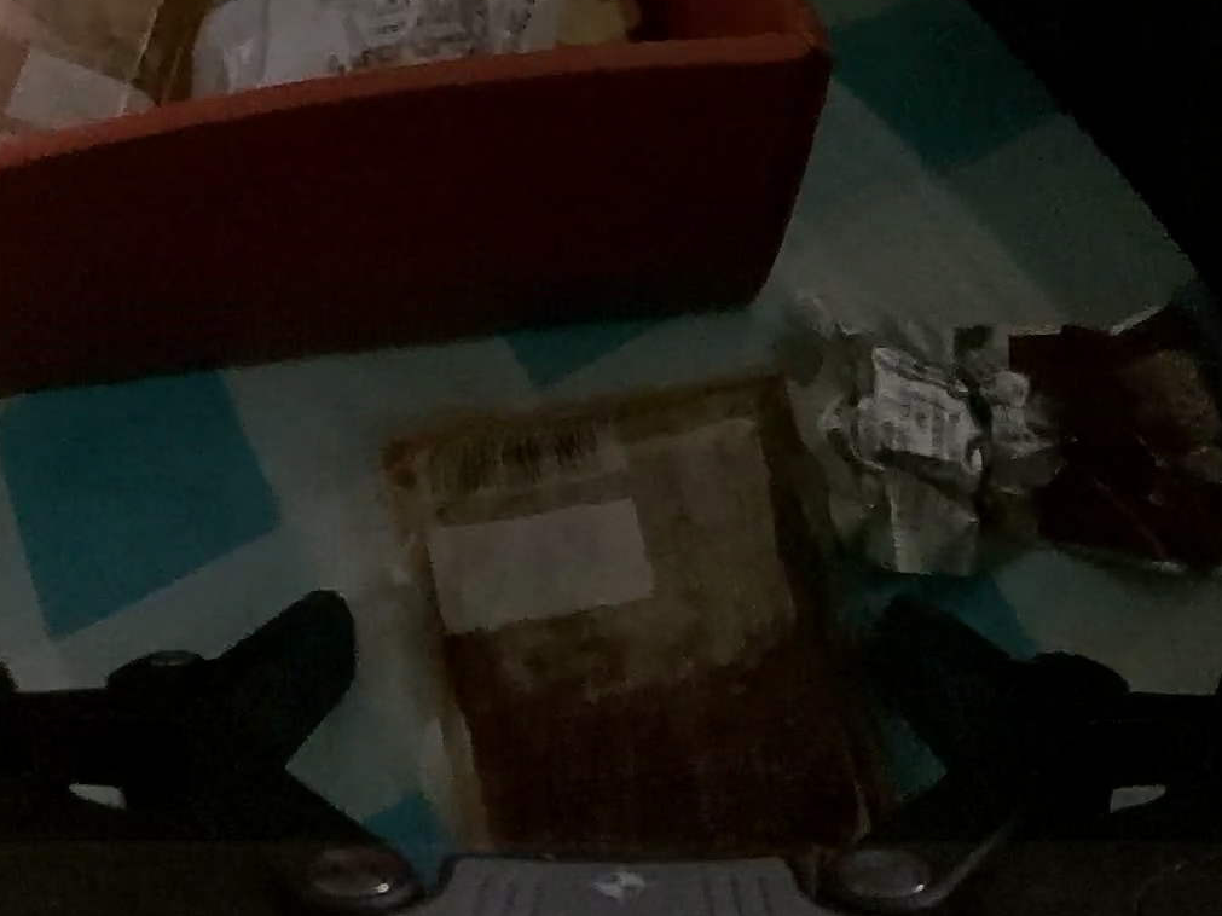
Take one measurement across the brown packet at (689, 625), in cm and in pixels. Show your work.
True size ≈ 6.8 cm
Endpoints: (446, 671), (822, 600)
Size in pixels = sqrt((822 - 446)^2 + (671 - 600)^2) = 383 px
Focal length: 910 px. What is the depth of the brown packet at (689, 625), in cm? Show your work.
Depth = focal length * true size / size in pixels = 910 * 6.8 / 383 = 16.2 cm
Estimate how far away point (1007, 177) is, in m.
0.212
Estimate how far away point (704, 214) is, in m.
0.156
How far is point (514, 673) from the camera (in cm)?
15.0
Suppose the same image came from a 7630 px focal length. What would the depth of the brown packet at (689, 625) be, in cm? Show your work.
Depth = focal length * true size / size in pixels = 7630 * 6.8 / 383 = 135.5 cm
